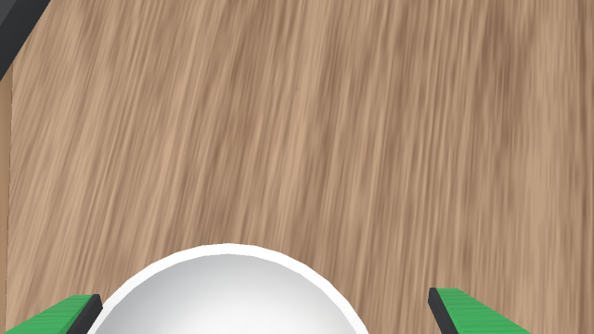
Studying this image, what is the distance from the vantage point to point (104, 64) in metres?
0.155

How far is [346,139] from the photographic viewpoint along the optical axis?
14.6cm

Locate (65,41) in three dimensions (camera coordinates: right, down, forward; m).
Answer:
(-0.093, -0.050, 0.158)

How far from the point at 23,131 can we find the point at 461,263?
0.168 metres

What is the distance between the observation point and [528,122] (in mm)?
145

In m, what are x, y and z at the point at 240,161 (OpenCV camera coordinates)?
(-0.021, -0.002, 0.145)

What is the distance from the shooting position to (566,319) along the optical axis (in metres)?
0.130

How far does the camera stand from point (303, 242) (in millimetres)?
138

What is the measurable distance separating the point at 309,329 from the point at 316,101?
0.263 feet

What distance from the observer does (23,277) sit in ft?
0.454

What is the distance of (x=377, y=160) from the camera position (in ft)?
0.471

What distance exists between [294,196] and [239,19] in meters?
0.075

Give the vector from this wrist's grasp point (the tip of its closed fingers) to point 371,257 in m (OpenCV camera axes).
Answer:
(0.035, -0.004, 0.029)

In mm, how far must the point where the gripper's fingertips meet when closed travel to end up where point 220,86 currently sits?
83

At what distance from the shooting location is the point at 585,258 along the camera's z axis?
0.134 meters

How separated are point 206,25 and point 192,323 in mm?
112

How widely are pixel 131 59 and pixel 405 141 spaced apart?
0.363 ft

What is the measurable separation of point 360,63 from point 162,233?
0.097 m

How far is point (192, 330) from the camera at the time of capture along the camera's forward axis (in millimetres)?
129

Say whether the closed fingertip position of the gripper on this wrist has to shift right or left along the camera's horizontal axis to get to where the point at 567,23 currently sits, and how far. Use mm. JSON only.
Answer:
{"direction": "right", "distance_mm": 114}

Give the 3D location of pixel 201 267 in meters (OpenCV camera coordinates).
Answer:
(-0.029, 0.031, 0.120)
